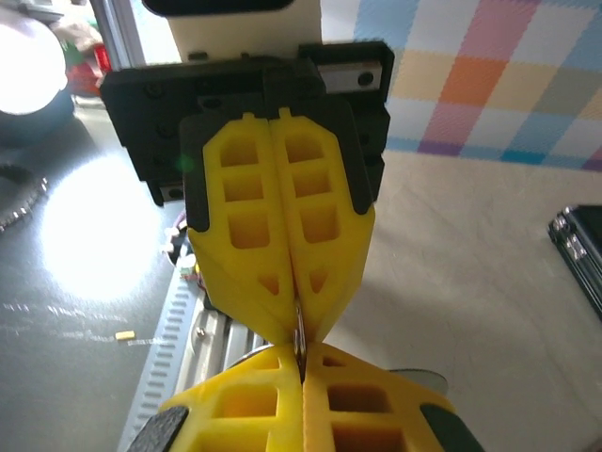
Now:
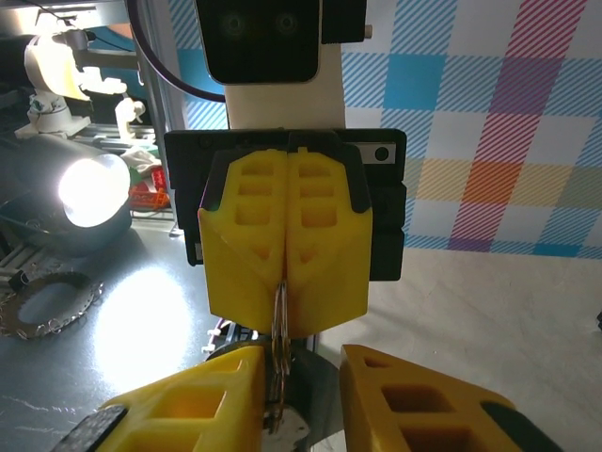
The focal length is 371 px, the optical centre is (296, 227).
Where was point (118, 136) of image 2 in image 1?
[50, 1]
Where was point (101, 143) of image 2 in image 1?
[28, 10]
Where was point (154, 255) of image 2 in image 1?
[104, 149]
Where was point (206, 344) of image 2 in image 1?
[164, 243]
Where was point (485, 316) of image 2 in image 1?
[446, 221]
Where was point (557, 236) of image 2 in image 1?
[526, 143]
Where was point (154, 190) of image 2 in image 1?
[99, 72]
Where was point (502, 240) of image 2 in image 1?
[473, 145]
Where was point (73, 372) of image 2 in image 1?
[23, 271]
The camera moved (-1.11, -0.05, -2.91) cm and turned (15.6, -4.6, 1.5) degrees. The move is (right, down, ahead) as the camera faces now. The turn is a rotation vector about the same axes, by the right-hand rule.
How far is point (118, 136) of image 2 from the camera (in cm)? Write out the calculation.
Same point in image 1: (50, 1)
Lens distortion: small
Without the rotation = (50, 1) rotated by (-15.6, 4.6, -1.5) degrees = (111, 134)
Shift in x = 111 − 118 = -7 px, too small to triangulate
Estimated depth ≈ 113.6 cm
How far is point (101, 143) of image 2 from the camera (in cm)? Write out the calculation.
Same point in image 1: (28, 10)
Lens distortion: small
Without the rotation = (28, 10) rotated by (-15.6, 4.6, -1.5) degrees = (92, 142)
Shift in x = 92 − 101 = -9 px, too small to triangulate
Estimated depth ≈ 109.1 cm
